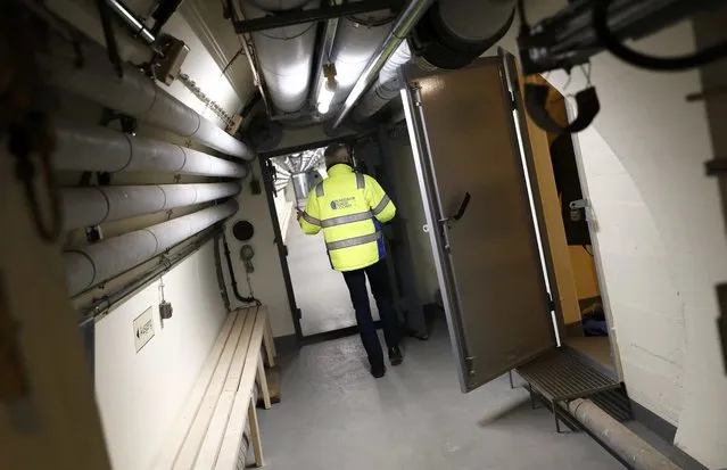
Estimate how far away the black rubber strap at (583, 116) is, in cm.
115.0
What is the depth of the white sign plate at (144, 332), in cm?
235.4
